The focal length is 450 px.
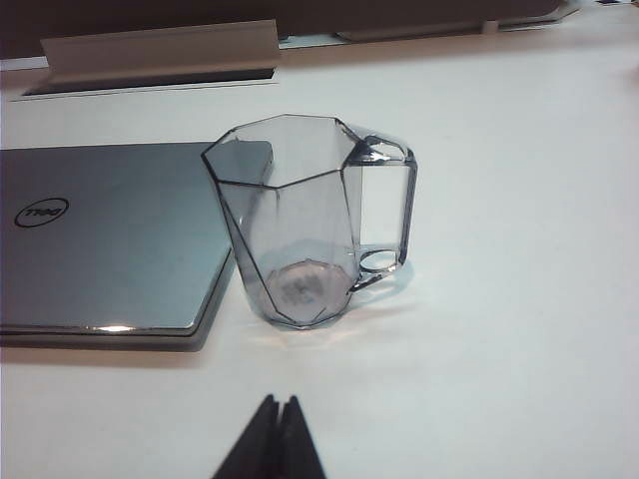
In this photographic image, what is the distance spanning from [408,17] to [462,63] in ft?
0.455

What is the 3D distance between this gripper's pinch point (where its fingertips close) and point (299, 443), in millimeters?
14

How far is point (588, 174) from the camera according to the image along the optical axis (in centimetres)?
37.0

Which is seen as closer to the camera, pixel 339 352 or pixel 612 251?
pixel 339 352

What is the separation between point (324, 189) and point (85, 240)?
0.207 m

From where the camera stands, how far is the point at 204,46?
689 millimetres

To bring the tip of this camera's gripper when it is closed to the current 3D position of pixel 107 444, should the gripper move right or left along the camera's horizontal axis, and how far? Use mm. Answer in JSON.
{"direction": "left", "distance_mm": 96}

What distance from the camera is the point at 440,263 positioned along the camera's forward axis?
0.301m

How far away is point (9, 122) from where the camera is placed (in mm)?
586

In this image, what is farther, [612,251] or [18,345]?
[612,251]

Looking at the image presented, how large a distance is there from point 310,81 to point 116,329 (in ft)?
1.456

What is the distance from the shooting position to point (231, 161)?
24.9 centimetres

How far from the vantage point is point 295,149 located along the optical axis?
10.54 inches

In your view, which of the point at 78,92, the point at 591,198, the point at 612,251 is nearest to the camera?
the point at 612,251

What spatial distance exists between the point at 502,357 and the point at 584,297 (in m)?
0.071

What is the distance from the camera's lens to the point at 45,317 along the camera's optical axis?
26.8 centimetres

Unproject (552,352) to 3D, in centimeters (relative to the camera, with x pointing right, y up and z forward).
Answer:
(11.9, -6.0, 24.0)

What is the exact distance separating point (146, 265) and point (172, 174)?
0.392 ft

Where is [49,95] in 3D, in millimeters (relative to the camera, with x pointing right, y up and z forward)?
(-398, 206, 657)

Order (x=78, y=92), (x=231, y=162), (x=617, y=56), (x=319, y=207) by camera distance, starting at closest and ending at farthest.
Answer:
(x=319, y=207) < (x=231, y=162) < (x=617, y=56) < (x=78, y=92)

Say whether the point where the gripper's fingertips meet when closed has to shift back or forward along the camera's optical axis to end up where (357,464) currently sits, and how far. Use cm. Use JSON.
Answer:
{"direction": "forward", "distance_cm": 10.7}

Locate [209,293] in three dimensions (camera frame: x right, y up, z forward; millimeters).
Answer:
(-70, -34, 273)

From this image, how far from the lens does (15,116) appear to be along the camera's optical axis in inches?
23.68

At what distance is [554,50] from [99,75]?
0.669 m

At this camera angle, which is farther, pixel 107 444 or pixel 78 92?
pixel 78 92

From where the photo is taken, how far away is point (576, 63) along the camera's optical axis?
22.31 inches

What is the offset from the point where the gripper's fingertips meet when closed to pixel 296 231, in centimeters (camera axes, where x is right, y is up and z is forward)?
(-0.5, 4.1, 12.3)
